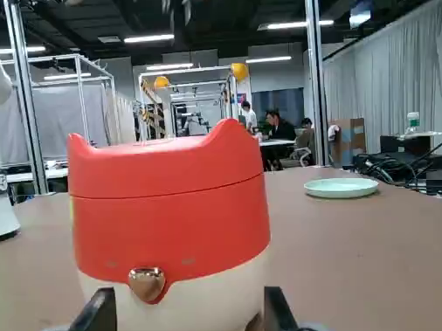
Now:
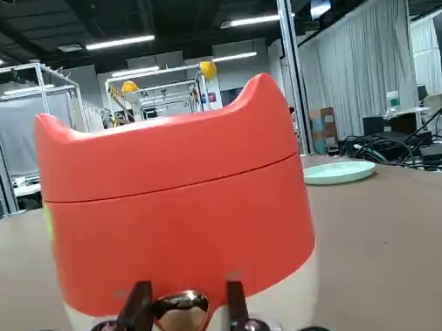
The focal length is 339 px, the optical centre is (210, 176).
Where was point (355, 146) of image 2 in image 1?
[366, 163]
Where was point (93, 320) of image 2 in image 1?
[100, 281]
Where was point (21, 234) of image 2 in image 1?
[49, 214]
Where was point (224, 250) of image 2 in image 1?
[194, 241]
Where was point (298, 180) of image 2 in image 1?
[259, 196]
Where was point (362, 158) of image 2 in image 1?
[371, 176]
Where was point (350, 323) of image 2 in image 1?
[303, 314]
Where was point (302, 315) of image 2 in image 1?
[253, 298]
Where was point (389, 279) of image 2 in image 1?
[348, 285]
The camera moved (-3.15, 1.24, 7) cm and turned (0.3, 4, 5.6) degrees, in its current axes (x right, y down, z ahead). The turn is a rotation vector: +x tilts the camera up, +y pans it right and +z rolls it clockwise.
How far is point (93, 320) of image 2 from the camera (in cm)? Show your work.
Same point in image 1: (100, 281)
Lens distortion: small
Without the rotation = (100, 281) rotated by (-0.3, -4, -5.6) degrees = (84, 297)
Shift in y = 297 − 320 = -23 px
Pixels from centre = 297 − 176 = 121 px
Depth = (focal length × move down − pixels from centre × move ahead) ÷ shift = (339 × 1.24 − 121 × 7) ÷ (-23) = (420.36 − 847) ÷ (-23) = -426.64 ÷ (-23) = 18.5 cm
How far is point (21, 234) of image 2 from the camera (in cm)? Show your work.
Same point in image 1: (49, 214)
Lens distortion: small
Without the rotation = (49, 214) rotated by (-0.3, -4, -5.6) degrees = (24, 235)
Shift in x = 24 − 21 = 3 px, too small to triangulate
Depth by eye ≈ 87.5 cm
